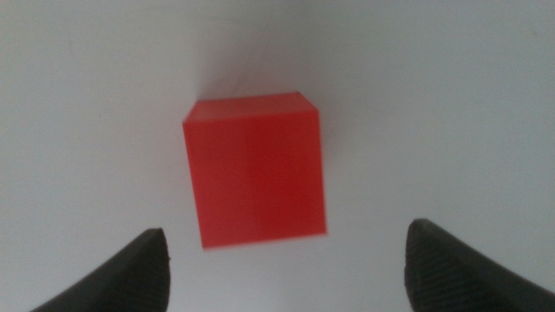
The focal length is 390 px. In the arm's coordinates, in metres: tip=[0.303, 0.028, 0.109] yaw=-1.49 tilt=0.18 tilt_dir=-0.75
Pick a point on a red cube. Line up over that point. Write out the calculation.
Red cube: at (254, 171)
Going straight down, the gripper lands at: (278, 224)
Offset right in the picture: about -0.008 m
Offset up in the picture: about 0.021 m
Picture right, in the arm's axes = (cos(yaw), sin(yaw)) = (cos(-1.49), sin(-1.49)) = (0.081, -0.997)
Picture up, in the arm's axes = (-sin(yaw), cos(yaw)) = (0.997, 0.081)
Move = offset right * picture right + offset up * picture up = -0.008 * (0.081, -0.997) + 0.021 * (0.997, 0.081) = (0.020, 0.010) m
New position = tip + move = (0.303, 0.028) + (0.020, 0.010) = (0.323, 0.038) m
Distance to move = sqrt(0.020^2 + 0.010^2) = 0.022 m
Lined up to begin with (within 0.02 m)? 0.022 >= 0.02, so no
